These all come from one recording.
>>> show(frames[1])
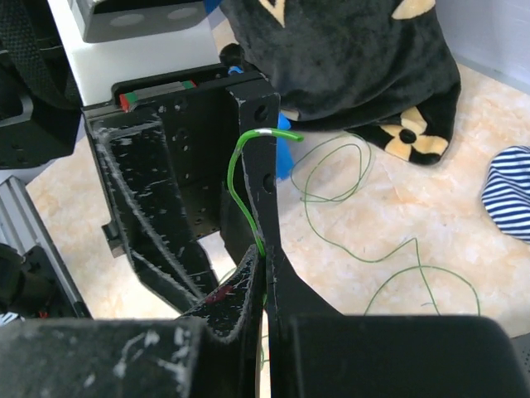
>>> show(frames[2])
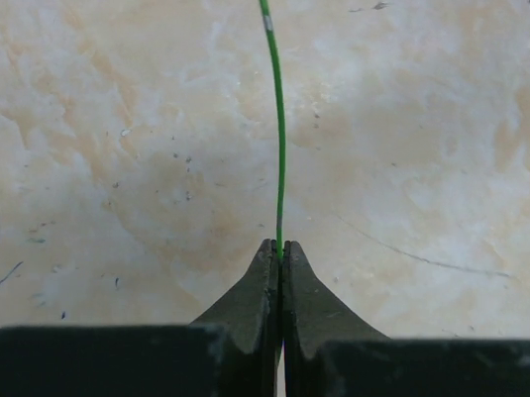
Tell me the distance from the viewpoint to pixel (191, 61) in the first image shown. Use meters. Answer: 0.152 meters.
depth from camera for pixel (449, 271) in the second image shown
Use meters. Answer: 0.231 meters.
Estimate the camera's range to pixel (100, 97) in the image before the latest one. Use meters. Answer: 0.142 meters.
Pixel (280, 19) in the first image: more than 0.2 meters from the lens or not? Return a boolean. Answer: True
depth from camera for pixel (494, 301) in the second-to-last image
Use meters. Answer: 0.410 meters.
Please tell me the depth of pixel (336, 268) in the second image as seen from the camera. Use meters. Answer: 0.234 meters.
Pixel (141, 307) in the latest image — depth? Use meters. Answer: 0.237 meters.
